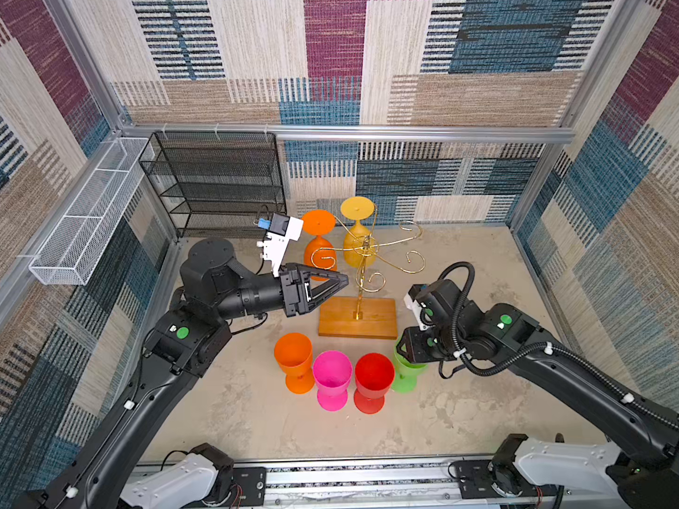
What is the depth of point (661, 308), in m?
0.71
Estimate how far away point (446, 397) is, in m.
0.87
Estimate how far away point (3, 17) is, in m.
0.62
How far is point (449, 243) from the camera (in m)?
1.20
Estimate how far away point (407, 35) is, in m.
0.80
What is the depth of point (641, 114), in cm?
75.1
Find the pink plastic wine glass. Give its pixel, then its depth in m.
(333, 370), 0.816 m
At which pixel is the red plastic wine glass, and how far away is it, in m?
(374, 372), 0.780 m
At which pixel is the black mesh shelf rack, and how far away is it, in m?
(193, 172), 1.077 m
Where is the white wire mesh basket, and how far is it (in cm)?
(70, 255), 71.3 cm
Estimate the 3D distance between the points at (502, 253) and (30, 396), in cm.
126.0
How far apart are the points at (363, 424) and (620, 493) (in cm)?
48.5
